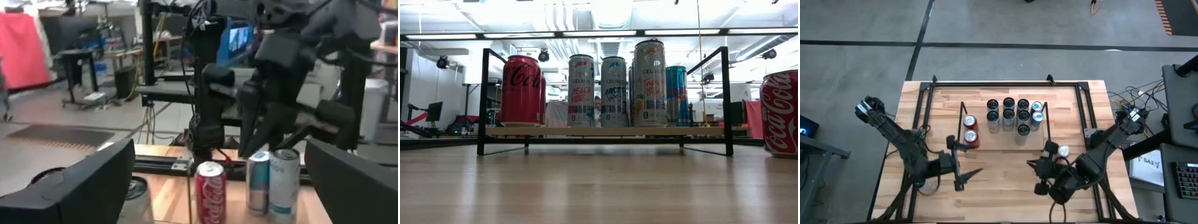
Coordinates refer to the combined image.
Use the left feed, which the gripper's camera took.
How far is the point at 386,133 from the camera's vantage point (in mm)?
2963

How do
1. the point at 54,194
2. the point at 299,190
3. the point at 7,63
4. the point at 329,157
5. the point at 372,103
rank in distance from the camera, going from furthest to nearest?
the point at 7,63
the point at 372,103
the point at 299,190
the point at 329,157
the point at 54,194

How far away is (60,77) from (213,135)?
18.888 ft

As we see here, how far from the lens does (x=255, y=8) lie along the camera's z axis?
1.241 feet

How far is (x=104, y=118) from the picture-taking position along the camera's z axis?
380.2 centimetres

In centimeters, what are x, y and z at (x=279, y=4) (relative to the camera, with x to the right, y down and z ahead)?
(11.0, -14.7, 34.7)

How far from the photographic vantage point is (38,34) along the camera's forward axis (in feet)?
16.10

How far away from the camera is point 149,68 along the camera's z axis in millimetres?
1190

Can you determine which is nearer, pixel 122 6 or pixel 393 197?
pixel 393 197

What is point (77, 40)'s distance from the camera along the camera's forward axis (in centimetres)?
390.5

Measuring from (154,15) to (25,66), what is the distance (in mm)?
4821

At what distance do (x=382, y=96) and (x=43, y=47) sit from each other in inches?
221.98

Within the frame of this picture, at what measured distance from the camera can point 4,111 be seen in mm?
4260

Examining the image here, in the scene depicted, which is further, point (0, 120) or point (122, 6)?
point (122, 6)

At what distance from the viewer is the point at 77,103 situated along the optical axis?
4332mm

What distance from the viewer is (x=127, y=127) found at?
3.40 metres

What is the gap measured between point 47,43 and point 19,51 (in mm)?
500

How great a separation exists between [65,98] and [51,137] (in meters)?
1.95

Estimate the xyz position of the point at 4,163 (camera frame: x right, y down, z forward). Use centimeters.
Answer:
(-199.2, 53.2, 260.1)

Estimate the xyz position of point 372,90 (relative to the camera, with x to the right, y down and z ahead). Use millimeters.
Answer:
(1757, -212, 2577)

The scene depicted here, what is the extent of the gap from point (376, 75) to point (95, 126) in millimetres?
3816

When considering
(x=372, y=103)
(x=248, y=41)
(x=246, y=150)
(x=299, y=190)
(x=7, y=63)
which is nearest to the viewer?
(x=246, y=150)

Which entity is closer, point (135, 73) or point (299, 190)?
point (299, 190)
